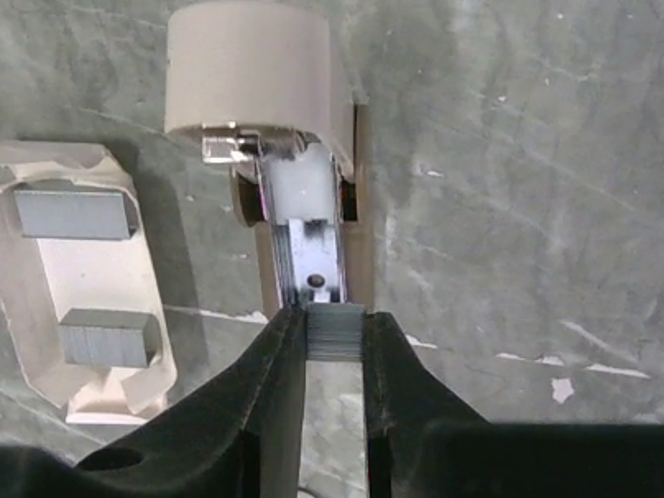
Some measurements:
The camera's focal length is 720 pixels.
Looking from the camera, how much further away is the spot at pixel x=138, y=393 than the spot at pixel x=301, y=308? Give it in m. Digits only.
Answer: 0.050
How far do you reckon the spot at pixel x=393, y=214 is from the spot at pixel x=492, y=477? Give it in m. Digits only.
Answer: 0.141
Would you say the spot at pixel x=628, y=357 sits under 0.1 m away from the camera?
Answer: No
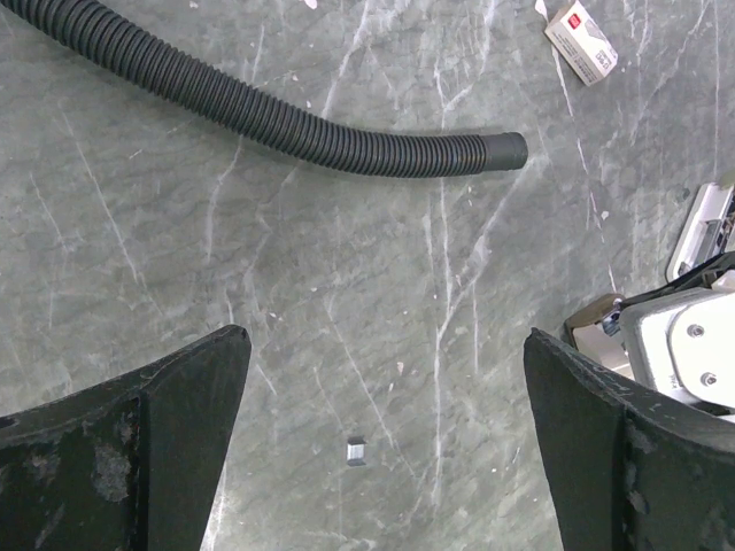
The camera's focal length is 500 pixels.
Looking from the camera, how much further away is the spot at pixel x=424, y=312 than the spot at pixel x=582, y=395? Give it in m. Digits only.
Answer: 0.214
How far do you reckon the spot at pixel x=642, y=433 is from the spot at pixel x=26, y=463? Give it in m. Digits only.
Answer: 0.086
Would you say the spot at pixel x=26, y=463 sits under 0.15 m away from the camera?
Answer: Yes
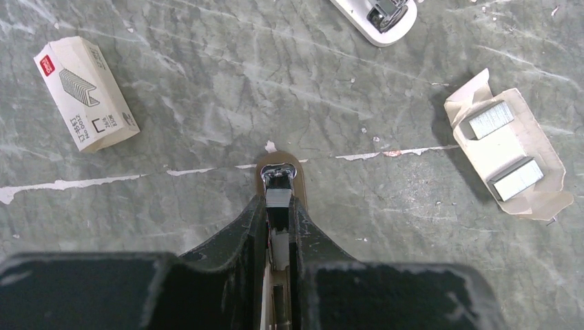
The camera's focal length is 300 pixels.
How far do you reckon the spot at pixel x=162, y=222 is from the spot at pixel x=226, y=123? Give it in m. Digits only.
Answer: 0.070
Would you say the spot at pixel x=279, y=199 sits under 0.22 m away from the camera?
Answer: Yes
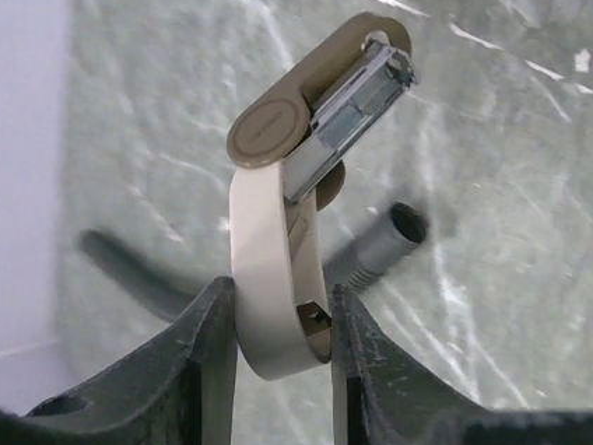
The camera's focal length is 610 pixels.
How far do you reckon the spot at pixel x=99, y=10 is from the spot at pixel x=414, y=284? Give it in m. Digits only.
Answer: 0.363
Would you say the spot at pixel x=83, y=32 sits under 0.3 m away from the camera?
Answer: No
